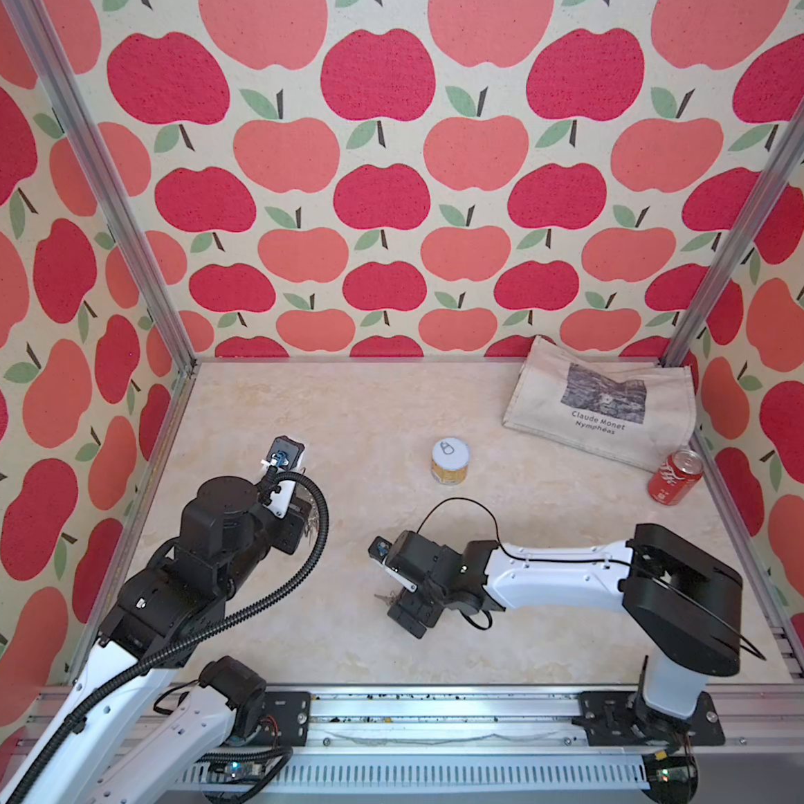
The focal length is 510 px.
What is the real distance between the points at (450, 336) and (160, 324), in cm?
67.6
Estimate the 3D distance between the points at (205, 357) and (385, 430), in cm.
52.2
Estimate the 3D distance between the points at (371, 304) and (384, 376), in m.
0.173
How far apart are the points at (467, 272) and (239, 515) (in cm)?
80.9
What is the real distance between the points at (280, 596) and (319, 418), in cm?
68.6
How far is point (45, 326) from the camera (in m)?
0.790
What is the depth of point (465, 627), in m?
0.841
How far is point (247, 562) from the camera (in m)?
0.533
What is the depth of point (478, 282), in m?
1.128
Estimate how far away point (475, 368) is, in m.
1.233
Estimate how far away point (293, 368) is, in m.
1.241
